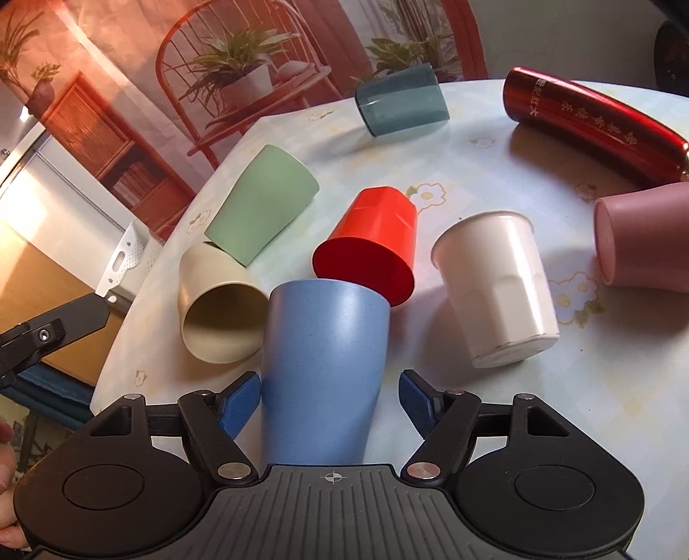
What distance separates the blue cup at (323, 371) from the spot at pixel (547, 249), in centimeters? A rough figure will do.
17 cm
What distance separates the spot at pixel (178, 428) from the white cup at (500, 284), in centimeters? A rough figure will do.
14 cm
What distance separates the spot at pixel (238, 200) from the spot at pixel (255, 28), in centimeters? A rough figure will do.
66 cm
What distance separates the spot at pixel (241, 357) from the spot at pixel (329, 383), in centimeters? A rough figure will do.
14 cm
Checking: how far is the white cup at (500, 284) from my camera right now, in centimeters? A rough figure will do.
13 cm
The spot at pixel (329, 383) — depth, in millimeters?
115 mm
